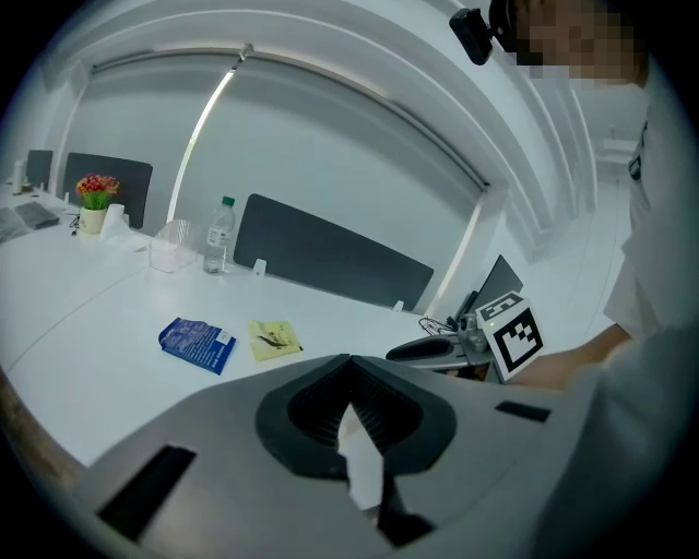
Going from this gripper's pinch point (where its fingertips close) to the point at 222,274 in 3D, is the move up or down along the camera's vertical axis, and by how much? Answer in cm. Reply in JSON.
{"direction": "up", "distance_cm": 5.6}

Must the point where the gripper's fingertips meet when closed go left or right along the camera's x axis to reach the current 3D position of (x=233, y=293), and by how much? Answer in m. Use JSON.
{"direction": "left", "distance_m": 0.304}

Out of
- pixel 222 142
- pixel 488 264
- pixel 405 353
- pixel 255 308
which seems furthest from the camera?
pixel 488 264

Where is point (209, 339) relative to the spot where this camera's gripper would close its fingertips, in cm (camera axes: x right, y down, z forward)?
(-23.6, 5.0, 10.2)

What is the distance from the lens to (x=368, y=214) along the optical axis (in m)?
0.837

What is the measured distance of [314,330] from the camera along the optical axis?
0.385 m

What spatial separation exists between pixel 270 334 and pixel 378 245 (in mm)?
466

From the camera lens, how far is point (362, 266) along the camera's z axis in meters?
0.618

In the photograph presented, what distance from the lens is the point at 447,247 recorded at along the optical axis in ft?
3.449

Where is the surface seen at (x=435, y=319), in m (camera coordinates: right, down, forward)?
(0.644, 0.329, 1.136)

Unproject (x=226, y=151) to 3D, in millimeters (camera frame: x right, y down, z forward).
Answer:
(-576, -587, 558)

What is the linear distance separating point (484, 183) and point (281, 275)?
1.500 meters

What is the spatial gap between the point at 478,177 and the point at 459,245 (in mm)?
546

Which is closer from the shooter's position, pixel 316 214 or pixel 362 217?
pixel 316 214

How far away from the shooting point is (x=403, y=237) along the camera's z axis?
0.936 meters

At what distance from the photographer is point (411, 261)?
0.673m

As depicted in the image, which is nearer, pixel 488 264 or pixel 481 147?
pixel 481 147

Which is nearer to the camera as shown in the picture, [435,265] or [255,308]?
[255,308]

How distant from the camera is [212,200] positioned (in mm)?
619

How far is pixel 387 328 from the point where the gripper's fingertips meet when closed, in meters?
0.481

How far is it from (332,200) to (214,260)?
1.918 feet

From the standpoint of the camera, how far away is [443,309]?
109.7 centimetres

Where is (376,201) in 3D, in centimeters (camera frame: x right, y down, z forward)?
(14.2, -39.2, 82.1)

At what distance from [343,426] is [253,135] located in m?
1.047

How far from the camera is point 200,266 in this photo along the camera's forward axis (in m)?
0.394

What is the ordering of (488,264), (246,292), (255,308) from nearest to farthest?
(255,308), (246,292), (488,264)

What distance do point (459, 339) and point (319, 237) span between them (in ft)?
1.553
